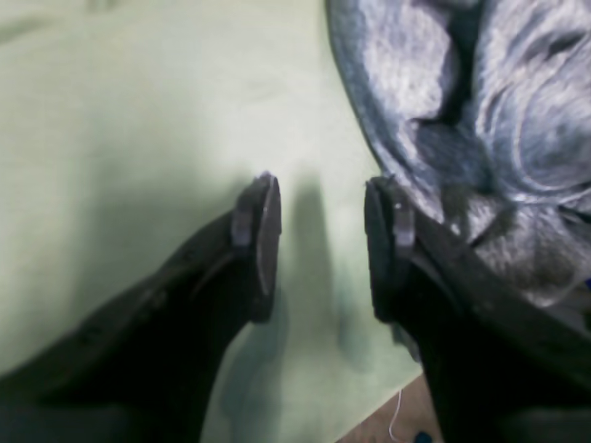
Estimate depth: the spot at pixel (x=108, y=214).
141 millimeters

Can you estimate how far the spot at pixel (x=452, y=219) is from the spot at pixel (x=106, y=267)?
156 millimeters

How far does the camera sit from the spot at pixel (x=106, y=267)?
142 millimeters

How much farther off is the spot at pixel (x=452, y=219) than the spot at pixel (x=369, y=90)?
23 millimeters

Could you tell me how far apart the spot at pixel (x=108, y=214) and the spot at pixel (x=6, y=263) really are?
39 millimeters

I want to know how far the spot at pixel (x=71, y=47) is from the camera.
135 millimeters

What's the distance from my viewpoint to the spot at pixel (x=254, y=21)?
148 millimeters

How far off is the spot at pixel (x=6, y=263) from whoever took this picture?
135 millimeters

